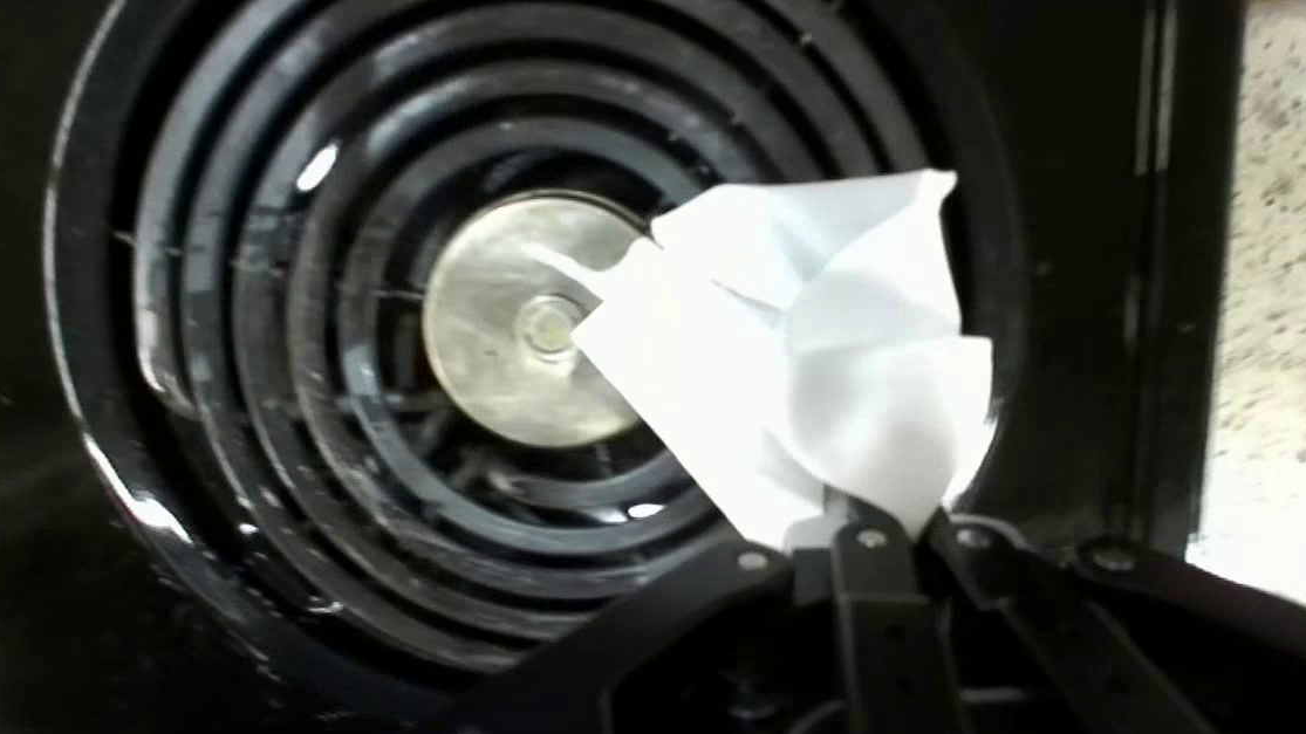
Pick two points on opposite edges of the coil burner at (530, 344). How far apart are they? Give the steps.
Physical size: about 5.9 cm
Edge pixels: (529, 445), (532, 195)
Size in pixels = sqrt((532 - 529)^2 + (445 - 195)^2) = 250 px
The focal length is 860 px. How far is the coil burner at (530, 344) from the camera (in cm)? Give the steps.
Depth = focal length * physical size / size in pixels = 860 * 5.9 / 250 = 20.3 cm
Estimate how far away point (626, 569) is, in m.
0.22
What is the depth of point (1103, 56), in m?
0.21
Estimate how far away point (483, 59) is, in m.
0.19
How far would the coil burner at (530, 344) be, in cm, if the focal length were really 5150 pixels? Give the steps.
Depth = focal length * physical size / size in pixels = 5150 * 5.9 / 250 = 121.5 cm
